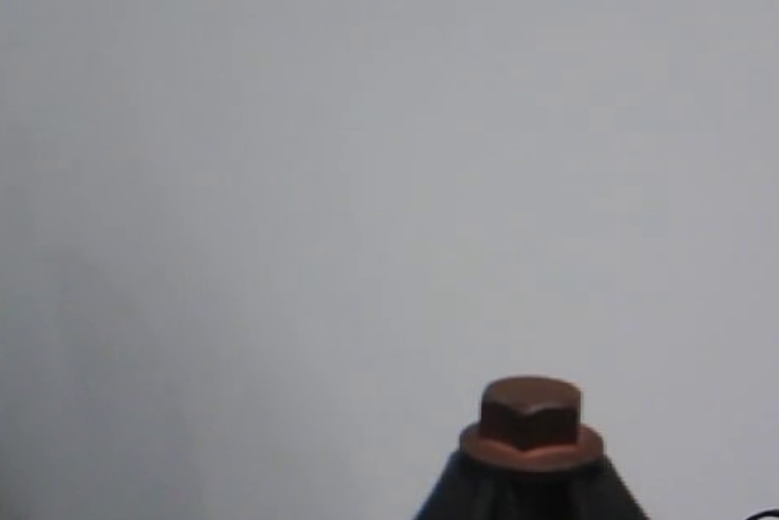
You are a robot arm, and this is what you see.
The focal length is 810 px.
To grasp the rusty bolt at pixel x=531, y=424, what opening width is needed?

My estimate is 0.5 in.

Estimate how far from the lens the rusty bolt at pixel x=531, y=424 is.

I'd estimate 4.3 in.

